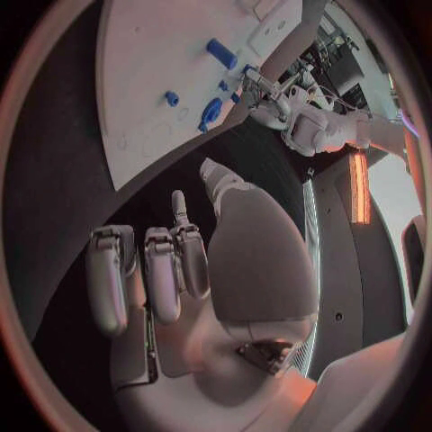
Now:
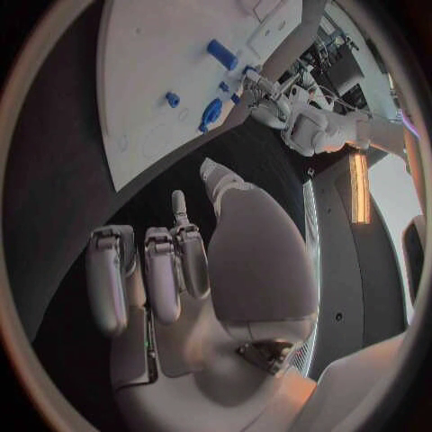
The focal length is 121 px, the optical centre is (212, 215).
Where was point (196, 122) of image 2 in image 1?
[196, 122]
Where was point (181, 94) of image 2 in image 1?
[180, 93]
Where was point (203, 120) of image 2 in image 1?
[203, 119]
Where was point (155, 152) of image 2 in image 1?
[154, 152]
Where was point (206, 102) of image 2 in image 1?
[206, 101]
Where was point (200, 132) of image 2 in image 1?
[199, 132]
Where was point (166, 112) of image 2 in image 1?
[166, 112]
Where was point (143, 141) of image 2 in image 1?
[143, 141]
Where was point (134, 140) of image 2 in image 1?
[134, 140]
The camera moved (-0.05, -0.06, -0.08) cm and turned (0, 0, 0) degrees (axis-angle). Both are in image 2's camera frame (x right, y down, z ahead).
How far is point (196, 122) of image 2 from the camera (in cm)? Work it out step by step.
Same point in image 1: (196, 122)
Lens distortion: too large to triangulate
Depth by eye: about 25.1 cm
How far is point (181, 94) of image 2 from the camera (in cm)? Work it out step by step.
Same point in image 1: (180, 93)
Lens distortion: too large to triangulate
Depth by eye: about 13.9 cm
